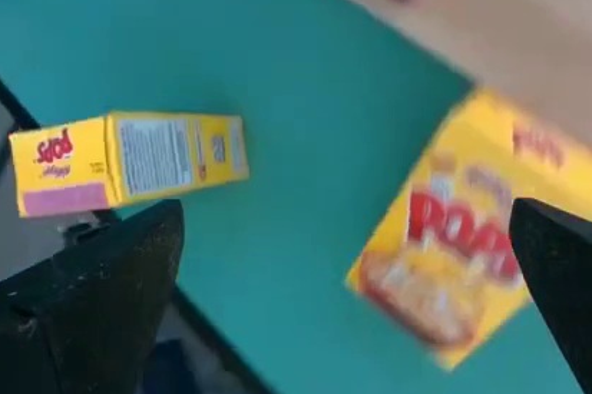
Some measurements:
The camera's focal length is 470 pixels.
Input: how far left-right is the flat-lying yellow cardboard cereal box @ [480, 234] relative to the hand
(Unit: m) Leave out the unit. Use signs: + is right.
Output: 0.060
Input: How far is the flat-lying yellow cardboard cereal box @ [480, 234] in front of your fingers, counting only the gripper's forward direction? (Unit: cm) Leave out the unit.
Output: 8.1
